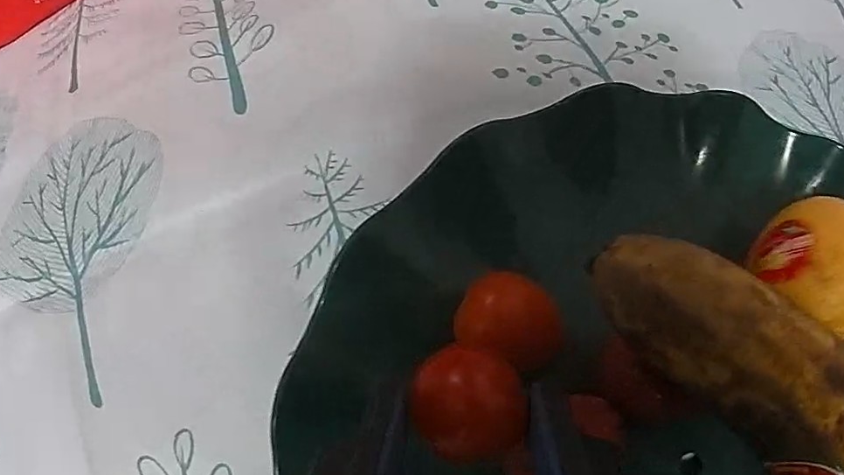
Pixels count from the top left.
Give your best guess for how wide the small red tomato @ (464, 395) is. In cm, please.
My estimate is 2.5 cm.
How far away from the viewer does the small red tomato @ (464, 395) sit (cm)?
It's 10.8 cm away.
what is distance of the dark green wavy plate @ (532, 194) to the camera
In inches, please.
It's about 6.4 in away.
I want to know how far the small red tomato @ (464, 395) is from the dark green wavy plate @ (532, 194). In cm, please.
It's about 7.5 cm.
